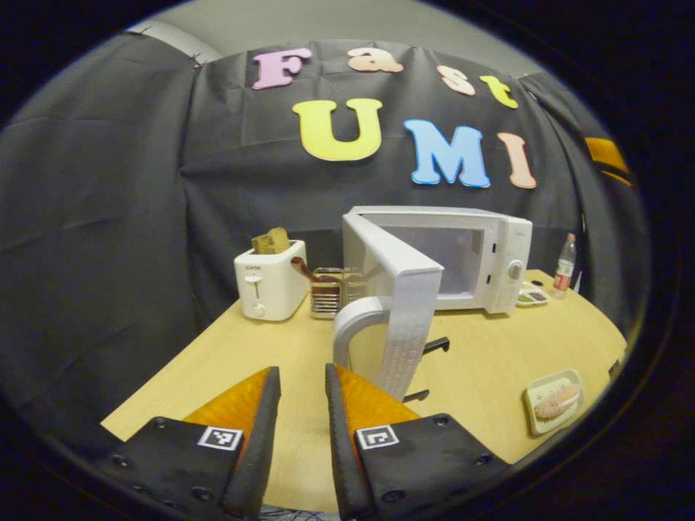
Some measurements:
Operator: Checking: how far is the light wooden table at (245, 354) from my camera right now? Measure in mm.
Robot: Its depth is about 390mm.
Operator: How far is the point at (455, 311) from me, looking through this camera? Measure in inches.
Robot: The depth is 21.9in.
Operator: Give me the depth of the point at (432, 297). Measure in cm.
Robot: That's 13.3cm.
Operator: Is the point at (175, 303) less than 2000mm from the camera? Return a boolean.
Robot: True
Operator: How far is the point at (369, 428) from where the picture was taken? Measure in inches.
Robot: Maybe 2.6in.
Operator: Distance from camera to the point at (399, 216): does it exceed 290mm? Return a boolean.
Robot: True
